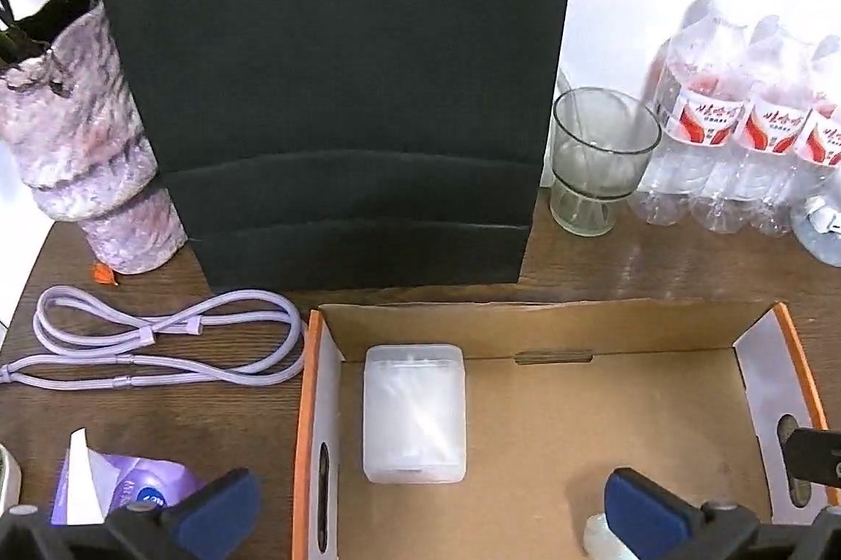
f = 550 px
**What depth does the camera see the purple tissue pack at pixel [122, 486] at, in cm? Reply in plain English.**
The purple tissue pack at pixel [122, 486] appears at a camera distance of 27.4cm.

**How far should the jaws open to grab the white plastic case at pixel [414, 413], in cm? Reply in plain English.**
Edge to edge, the white plastic case at pixel [414, 413] spans 6.5cm.

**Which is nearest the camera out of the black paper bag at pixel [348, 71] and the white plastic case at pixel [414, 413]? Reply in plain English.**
In the depth comparison of the black paper bag at pixel [348, 71] and the white plastic case at pixel [414, 413], the closer one is the black paper bag.

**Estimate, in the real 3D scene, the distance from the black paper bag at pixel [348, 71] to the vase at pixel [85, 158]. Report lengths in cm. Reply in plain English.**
The distance of the black paper bag at pixel [348, 71] from the vase at pixel [85, 158] is about 19.9cm.

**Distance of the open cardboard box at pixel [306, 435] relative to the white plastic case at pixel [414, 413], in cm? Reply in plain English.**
The distance separating the white plastic case at pixel [414, 413] and the open cardboard box at pixel [306, 435] is roughly 7.6cm.

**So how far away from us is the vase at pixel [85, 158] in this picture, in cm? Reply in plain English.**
The distance between the lens and the vase at pixel [85, 158] is 30.8cm.

